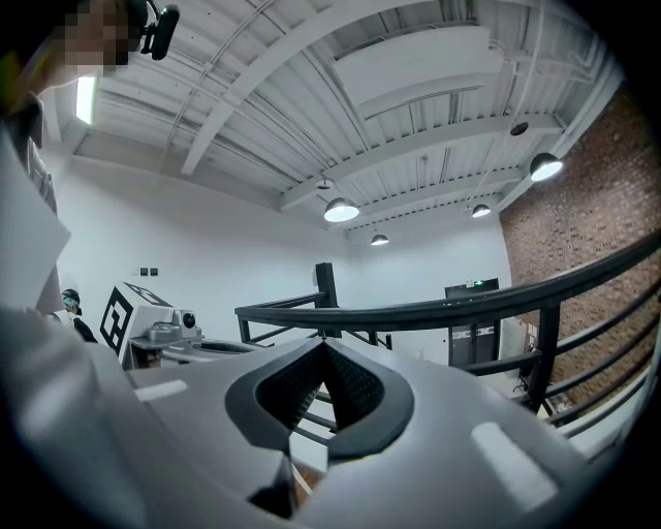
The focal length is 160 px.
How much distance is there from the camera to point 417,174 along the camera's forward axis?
284.0 centimetres

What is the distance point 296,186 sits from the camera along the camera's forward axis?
2920 mm

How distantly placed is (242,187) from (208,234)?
107.0 centimetres

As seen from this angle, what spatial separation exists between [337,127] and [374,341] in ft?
12.205

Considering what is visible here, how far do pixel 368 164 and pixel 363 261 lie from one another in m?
4.141

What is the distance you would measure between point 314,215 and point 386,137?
2.722m

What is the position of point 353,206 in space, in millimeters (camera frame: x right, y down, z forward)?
(354, -733, 2039)

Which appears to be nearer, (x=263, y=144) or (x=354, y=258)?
(x=263, y=144)

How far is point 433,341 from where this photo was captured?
447.8cm

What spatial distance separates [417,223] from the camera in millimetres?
4948

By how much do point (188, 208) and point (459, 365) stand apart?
27.494 ft

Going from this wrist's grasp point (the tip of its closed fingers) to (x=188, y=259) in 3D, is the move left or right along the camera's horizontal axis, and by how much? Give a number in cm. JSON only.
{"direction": "left", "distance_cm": 180.4}

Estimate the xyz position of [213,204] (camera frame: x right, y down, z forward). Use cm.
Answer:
(-172.3, -84.5, 197.1)

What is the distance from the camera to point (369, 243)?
582.3 cm

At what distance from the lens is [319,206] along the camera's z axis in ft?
13.033

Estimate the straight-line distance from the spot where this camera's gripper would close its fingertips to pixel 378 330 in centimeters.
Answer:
43.8

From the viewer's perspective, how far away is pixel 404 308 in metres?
0.430

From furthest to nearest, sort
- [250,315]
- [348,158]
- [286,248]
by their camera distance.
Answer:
[286,248] → [348,158] → [250,315]

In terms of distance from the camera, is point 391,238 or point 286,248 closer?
point 286,248

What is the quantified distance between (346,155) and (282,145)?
1.036 metres

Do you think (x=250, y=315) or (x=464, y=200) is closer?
(x=250, y=315)

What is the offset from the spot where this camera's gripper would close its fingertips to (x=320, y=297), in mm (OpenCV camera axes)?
(-70, 354, 1578)

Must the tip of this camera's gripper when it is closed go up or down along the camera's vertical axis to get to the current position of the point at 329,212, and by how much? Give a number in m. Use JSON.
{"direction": "up", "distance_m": 0.729}

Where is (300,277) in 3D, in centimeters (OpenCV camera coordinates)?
(-62.0, 39.0, 345.0)

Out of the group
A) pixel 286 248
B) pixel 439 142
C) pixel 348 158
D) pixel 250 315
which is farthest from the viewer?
pixel 286 248

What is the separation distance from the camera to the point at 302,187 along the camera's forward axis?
284.2cm

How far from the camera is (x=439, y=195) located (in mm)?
3204
